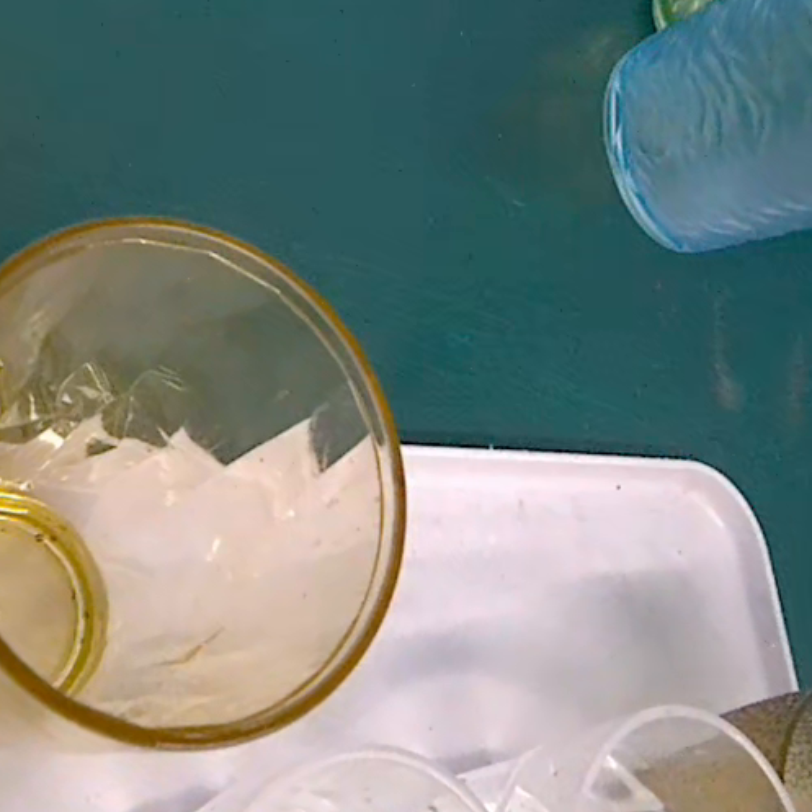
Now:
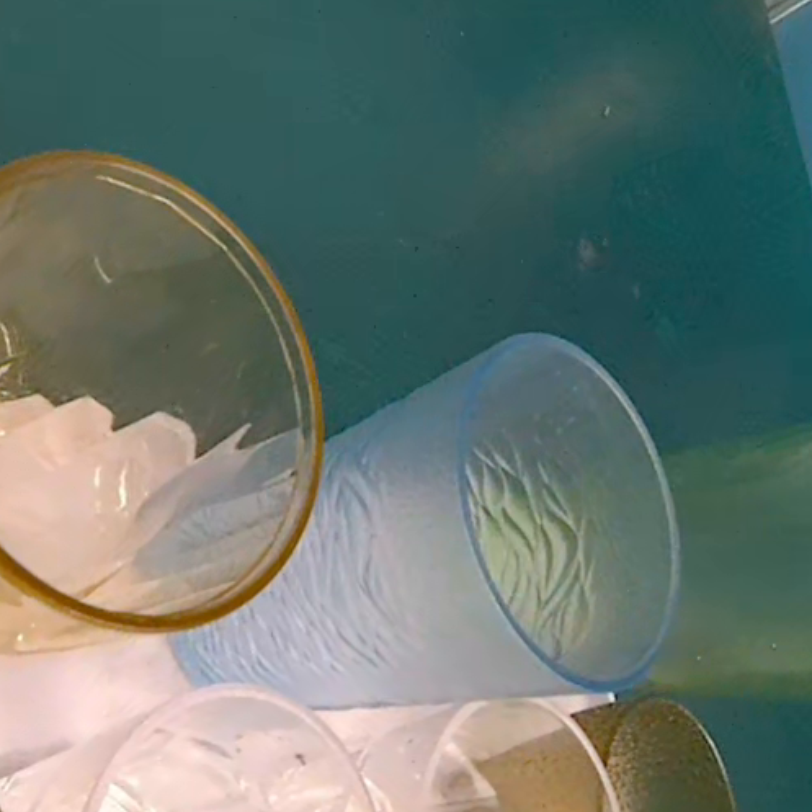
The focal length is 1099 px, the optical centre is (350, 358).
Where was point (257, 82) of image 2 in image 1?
[344, 58]
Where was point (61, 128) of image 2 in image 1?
[140, 144]
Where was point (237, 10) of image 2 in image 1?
out of view
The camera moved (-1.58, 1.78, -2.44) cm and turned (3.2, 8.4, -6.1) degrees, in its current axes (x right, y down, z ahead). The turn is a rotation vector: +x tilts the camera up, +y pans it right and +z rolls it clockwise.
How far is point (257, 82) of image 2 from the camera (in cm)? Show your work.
In image 1: (344, 58)
Lens distortion: small, but non-square pixels can throw off triangulation
Depth ≈ 43.8 cm
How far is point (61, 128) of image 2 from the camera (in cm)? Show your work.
In image 1: (140, 144)
Lens distortion: small, but non-square pixels can throw off triangulation
Depth ≈ 36.9 cm
